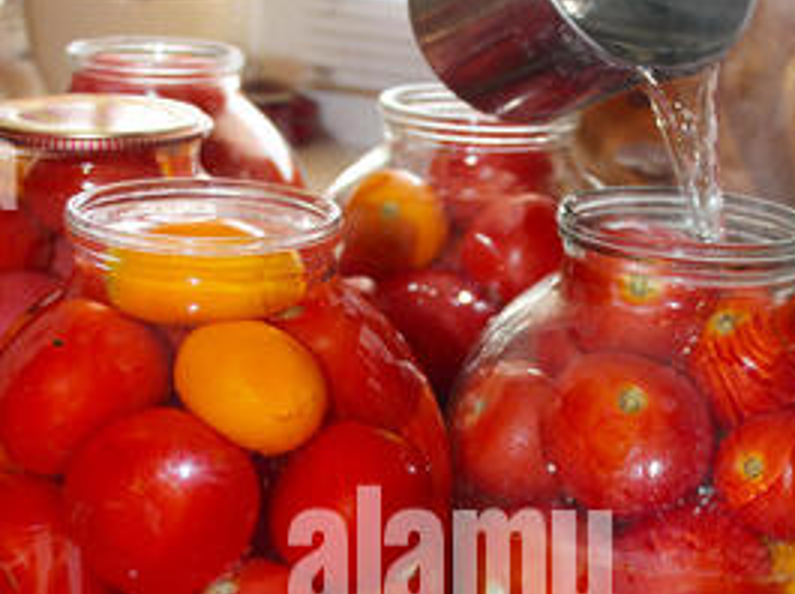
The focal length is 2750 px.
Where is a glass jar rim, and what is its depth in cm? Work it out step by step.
Location: (202, 205)
Endpoints: (67, 214), (340, 220)
Apparent size = sqrt((340 - 67)^2 + (220 - 214)^2) = 273 px
Actual size ≈ 9.0 cm
Depth = focal length * actual size / apparent size = 2750 * 9.0 / 273 = 90.7 cm
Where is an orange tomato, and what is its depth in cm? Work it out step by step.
Location: (205, 277)
Endpoints: (106, 277), (304, 274)
Apparent size = sqrt((304 - 106)^2 + (277 - 274)^2) = 198 px
Actual size ≈ 6.2 cm
Depth = focal length * actual size / apparent size = 2750 * 6.2 / 198 = 86.1 cm
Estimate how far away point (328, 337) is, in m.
0.885
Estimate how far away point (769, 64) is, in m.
1.127
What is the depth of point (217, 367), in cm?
85.1
